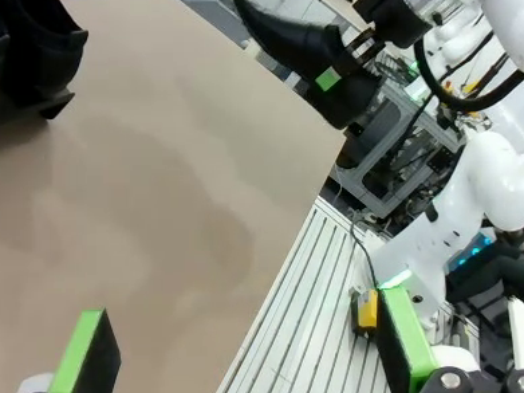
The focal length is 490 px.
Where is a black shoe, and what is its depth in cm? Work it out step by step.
Pixel: (304, 47)
Edge pixels: (285, 65), (331, 26)
Size in pixels = √((331 − 285)² + (65 − 26)²) = 60 px
True size ≈ 8.8 cm
Distance = focal length × true size / size in pixels = 490 × 8.8 / 60 = 71.9 cm
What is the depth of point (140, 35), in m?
0.898
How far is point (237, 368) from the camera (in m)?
0.672
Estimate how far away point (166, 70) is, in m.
0.860
